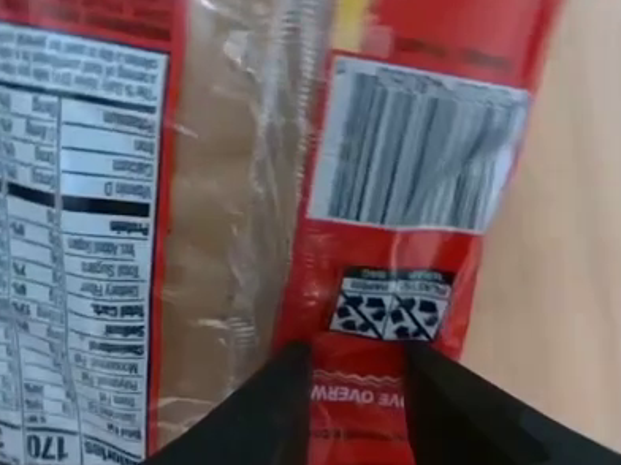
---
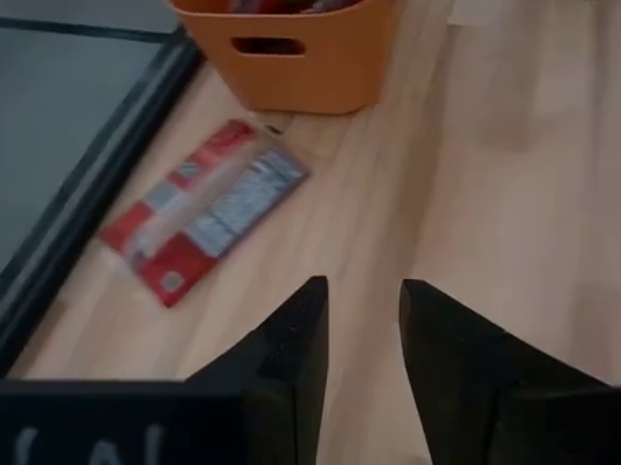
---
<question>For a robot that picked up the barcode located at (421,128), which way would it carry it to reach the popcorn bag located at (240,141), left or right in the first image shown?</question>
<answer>left</answer>
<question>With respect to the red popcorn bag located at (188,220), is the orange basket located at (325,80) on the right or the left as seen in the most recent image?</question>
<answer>right</answer>
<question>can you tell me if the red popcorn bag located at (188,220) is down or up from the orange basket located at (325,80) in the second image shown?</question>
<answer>down</answer>
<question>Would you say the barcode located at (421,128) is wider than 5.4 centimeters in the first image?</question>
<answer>no</answer>
